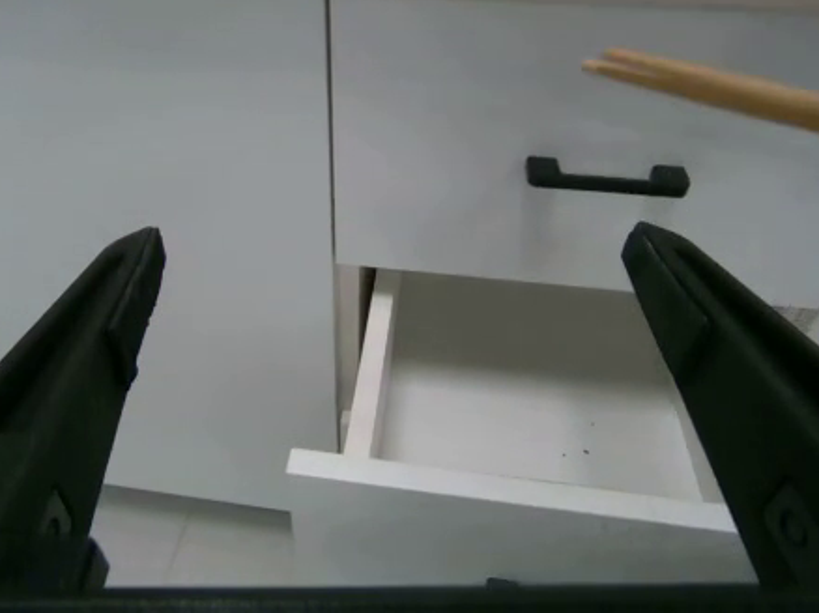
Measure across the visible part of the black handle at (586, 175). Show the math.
True size ≈ 10.5 cm
Edge pixels: (525, 171), (689, 182)
Size in the image = √((689 - 525)² + (182 - 171)²) = 164 px
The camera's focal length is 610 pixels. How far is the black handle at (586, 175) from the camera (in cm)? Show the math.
Depth = focal length · true size / size in the image = 610 · 10.5 / 164 = 39.1 cm
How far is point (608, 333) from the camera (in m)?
0.672
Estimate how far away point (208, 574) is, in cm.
80.3
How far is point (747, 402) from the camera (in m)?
0.092
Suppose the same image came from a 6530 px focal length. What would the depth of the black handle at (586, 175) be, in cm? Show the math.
Depth = focal length · true size / size in the image = 6530 · 10.5 / 164 = 418.1 cm
